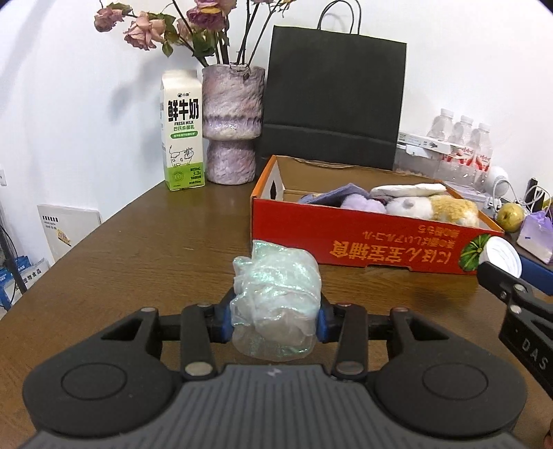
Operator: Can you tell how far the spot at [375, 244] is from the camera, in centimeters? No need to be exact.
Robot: 26cm
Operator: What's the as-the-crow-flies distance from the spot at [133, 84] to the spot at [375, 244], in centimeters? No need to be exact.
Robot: 68cm
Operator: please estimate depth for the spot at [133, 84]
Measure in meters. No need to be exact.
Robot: 0.53m
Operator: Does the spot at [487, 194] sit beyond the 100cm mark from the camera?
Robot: no
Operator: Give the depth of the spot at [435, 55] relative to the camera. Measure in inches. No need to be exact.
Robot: 16in
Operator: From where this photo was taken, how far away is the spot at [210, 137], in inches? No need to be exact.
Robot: 18in
